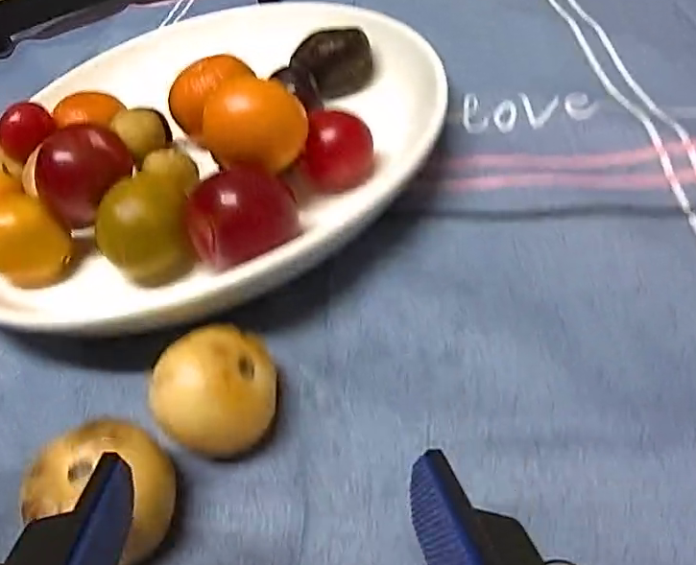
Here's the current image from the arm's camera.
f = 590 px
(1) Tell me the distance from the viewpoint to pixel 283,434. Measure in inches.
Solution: About 6.8 inches.
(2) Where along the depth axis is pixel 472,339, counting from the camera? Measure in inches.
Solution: Close to 7.3 inches.
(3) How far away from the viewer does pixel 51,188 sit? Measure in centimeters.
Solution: 21.3 centimeters.
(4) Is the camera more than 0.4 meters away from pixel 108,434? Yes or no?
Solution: No.
